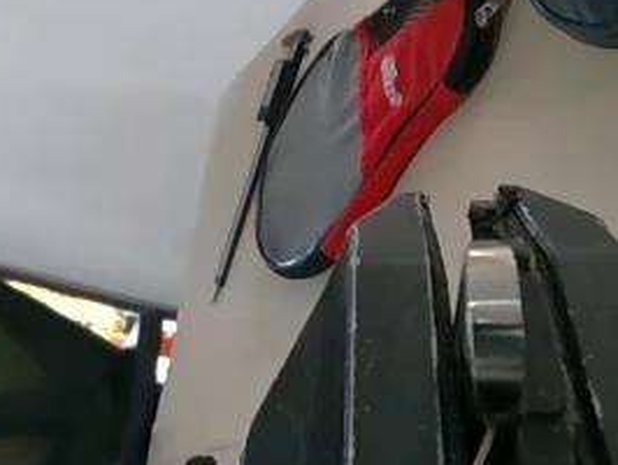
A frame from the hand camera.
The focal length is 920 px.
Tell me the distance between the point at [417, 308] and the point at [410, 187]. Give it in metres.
Around 0.458 m.

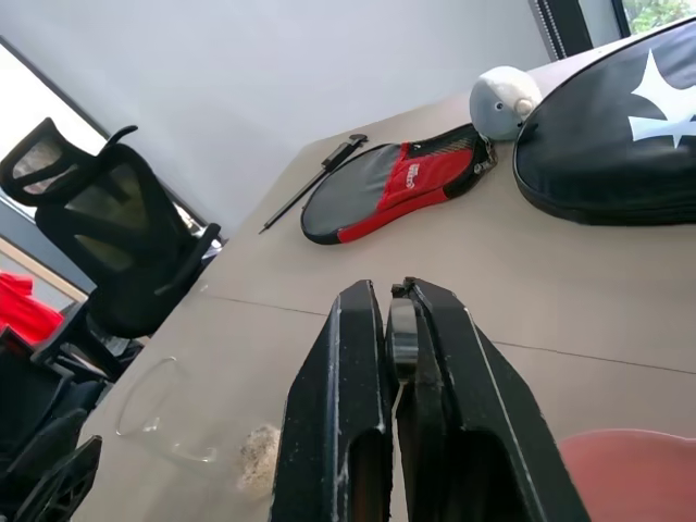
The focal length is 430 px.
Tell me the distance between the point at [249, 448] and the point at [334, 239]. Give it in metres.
Around 0.264 m.

